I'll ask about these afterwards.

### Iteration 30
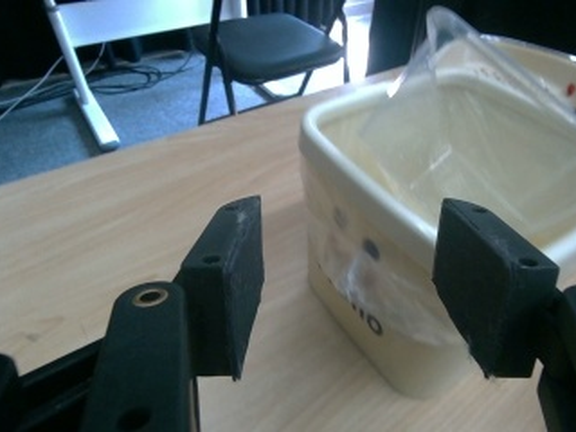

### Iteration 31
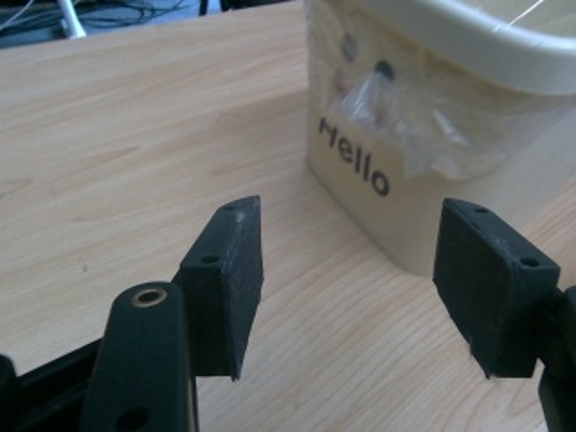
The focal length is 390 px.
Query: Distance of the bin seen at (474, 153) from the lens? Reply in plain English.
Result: Somewhere near 154 millimetres.
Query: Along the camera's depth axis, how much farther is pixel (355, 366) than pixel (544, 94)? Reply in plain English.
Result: By about 68 millimetres.
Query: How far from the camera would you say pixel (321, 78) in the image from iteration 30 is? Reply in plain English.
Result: 1976 millimetres from the camera.
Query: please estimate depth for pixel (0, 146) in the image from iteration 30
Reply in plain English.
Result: The depth is 1525 millimetres.
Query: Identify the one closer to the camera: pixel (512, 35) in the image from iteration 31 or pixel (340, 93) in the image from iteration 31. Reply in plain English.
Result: It's pixel (512, 35) in the image from iteration 31.
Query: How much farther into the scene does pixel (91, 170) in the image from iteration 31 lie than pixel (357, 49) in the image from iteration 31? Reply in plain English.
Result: It's 94 millimetres deeper.
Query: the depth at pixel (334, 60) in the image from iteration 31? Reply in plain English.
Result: It's 205 millimetres away.
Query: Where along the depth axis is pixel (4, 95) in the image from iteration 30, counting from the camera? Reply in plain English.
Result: Around 1758 millimetres.
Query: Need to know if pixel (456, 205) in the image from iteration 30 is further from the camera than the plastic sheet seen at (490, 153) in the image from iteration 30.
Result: nope
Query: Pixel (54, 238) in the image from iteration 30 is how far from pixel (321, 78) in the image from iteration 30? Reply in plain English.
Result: roughly 1810 millimetres
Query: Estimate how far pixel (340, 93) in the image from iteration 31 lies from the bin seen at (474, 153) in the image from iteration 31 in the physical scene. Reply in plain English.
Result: 82 millimetres or so.
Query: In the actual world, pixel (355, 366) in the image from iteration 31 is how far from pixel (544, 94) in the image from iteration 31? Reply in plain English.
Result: About 147 millimetres apart.
